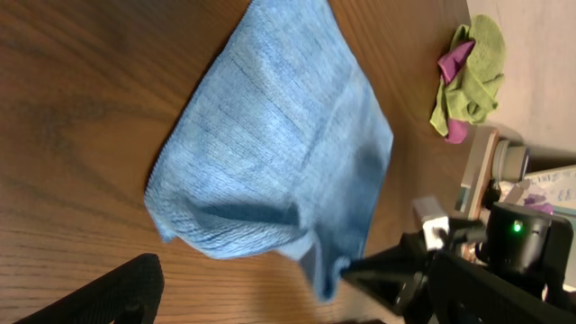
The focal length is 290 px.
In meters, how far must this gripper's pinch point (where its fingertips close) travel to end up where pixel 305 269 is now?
0.294

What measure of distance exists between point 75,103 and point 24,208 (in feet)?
0.217

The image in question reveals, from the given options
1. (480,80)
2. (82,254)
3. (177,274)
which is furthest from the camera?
(480,80)

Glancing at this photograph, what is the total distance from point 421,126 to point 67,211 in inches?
23.01

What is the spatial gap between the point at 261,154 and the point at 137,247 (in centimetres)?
12.9

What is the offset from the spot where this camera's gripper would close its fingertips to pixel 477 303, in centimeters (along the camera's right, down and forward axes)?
(4.3, -0.2, -3.1)

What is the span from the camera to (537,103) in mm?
1003

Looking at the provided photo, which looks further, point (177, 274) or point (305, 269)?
point (305, 269)

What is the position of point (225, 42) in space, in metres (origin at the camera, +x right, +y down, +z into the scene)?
(-0.053, -0.098, 0.238)

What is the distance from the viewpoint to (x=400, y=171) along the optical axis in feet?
1.811

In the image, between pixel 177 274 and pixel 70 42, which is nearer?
pixel 70 42

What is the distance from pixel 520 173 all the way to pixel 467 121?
795mm

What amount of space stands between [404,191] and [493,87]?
0.287 metres

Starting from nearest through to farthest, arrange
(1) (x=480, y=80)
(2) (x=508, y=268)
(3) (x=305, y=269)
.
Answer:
(2) (x=508, y=268)
(3) (x=305, y=269)
(1) (x=480, y=80)

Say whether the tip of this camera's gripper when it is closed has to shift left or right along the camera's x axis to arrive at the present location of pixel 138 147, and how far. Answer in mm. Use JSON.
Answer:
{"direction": "left", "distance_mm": 105}

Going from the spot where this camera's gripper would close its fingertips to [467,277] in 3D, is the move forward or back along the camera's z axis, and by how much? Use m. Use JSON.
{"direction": "back", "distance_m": 0.024}

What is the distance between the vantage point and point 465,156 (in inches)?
35.78

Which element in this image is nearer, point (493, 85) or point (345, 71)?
point (345, 71)

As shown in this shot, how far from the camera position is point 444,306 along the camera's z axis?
80mm

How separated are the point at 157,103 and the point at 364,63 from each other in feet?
0.931

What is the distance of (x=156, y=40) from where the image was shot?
198 mm

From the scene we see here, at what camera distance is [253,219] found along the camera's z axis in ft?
0.942

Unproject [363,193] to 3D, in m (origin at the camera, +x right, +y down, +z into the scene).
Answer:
(0.108, 0.046, 0.433)

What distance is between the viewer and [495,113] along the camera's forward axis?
115.2 cm

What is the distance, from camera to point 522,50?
31.59 inches

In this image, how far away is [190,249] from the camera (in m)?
0.249

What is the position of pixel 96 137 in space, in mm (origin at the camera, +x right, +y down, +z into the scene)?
(-122, -16, 184)
